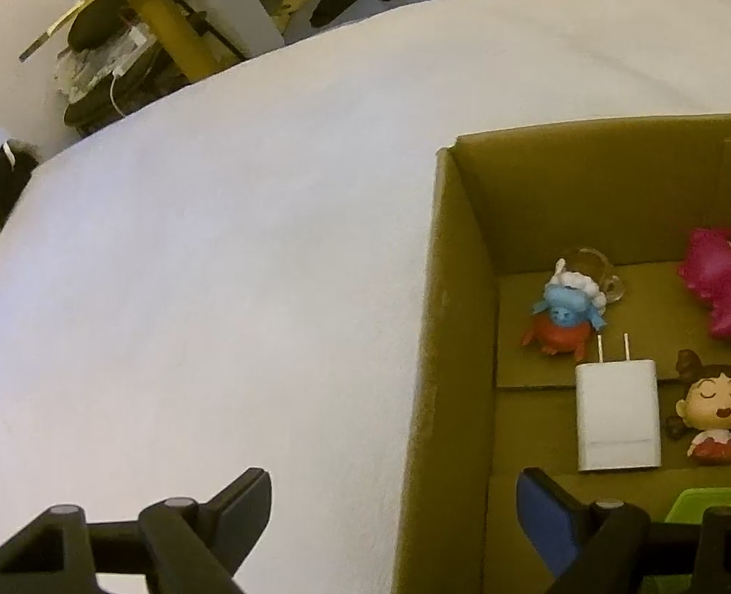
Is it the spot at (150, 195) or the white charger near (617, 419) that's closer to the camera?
The white charger near (617, 419), it seems.
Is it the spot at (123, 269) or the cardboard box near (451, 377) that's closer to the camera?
The cardboard box near (451, 377), it seems.
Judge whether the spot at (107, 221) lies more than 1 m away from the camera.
No.
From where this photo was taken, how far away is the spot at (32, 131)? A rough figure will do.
That's 1.25 m.
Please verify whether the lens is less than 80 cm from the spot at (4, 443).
Yes.
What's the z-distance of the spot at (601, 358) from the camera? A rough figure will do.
Estimated at 0.21 m.
